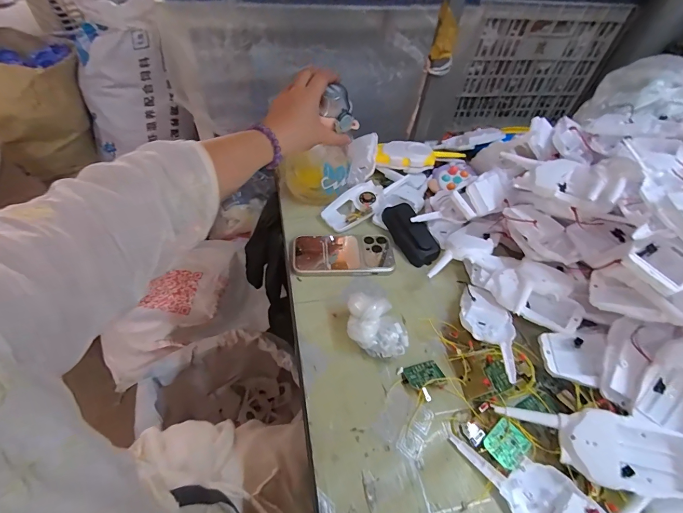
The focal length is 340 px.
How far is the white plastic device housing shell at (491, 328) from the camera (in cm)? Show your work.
Edges: (467, 285), (514, 383)
True size across the view ~ 13.1 cm
Apparent size = sqrt((514 - 467)**2 + (383 - 285)**2) = 109 px
Depth = focal length * true size / apparent size = 340 * 13.1 / 109 = 40.9 cm
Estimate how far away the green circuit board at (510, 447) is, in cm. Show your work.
Edges: (491, 428), (523, 459)
True size across the view ~ 4.5 cm
Apparent size = sqrt((523 - 491)**2 + (459 - 428)**2) = 45 px
Depth = focal length * true size / apparent size = 340 * 4.5 / 45 = 34.0 cm
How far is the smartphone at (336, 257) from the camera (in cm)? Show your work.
Edges: (290, 256), (394, 254)
True size across the view ~ 15.5 cm
Apparent size = sqrt((394 - 290)**2 + (256 - 254)**2) = 104 px
Depth = focal length * true size / apparent size = 340 * 15.5 / 104 = 50.7 cm
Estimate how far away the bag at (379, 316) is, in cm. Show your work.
Edges: (351, 284), (403, 354)
True size across the view ~ 10.4 cm
Apparent size = sqrt((403 - 351)**2 + (354 - 284)**2) = 87 px
Depth = focal length * true size / apparent size = 340 * 10.4 / 87 = 40.6 cm
